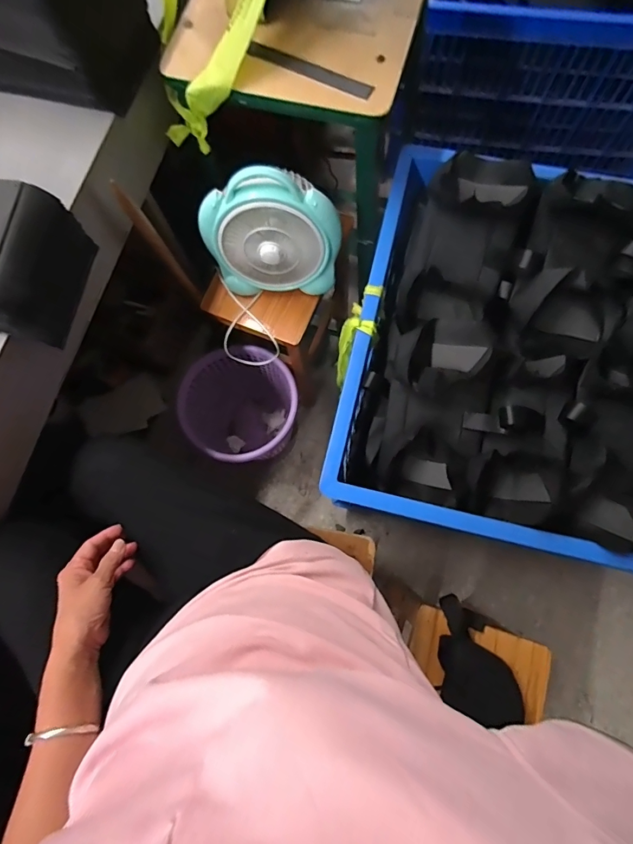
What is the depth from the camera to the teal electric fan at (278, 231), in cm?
76.4
